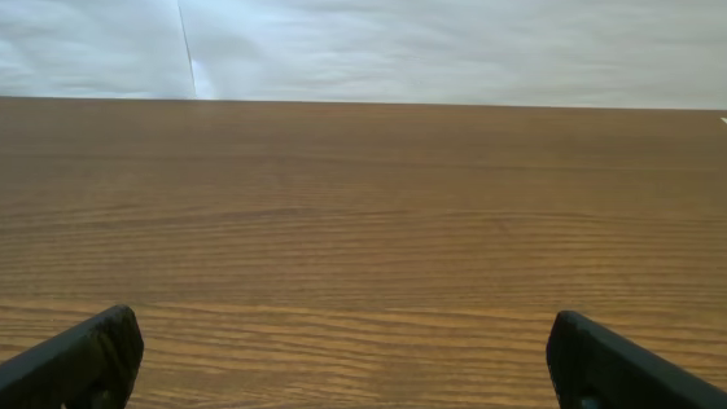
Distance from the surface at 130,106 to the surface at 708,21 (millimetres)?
769 mm

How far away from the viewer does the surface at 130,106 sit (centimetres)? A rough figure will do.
58 cm

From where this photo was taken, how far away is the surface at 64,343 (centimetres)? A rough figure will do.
7 cm

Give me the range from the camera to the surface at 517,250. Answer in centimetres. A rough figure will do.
37 cm

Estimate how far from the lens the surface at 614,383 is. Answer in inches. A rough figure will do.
3 in

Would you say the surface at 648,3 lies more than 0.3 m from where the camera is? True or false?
true

